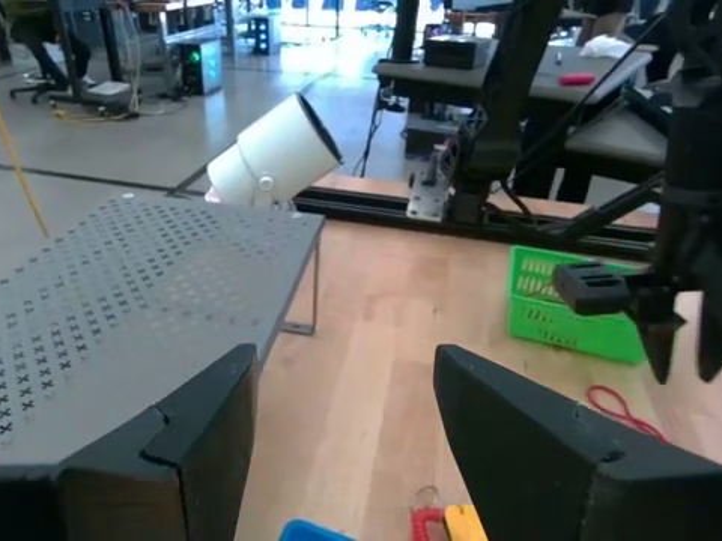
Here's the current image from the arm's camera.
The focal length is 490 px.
How far ahead along the tool axis is the green basket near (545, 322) from the TCP?
A) 4 inches B) 14 inches C) 7 inches
B)
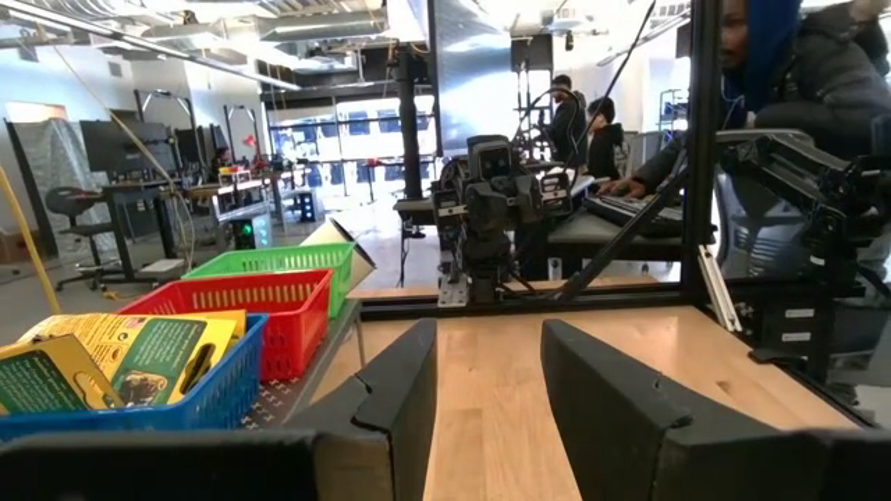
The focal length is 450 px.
How far ahead along the tool axis is the blue basket near (215, 405) from the TCP?
A) 4 inches B) 7 inches C) 2 inches
A)
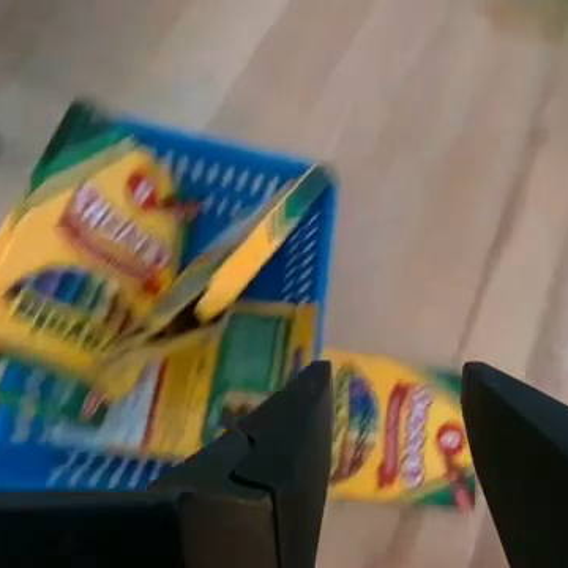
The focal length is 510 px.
How far ahead along the tool axis is the blue basket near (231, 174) from the TCP?
A) 8 inches B) 6 inches
B)
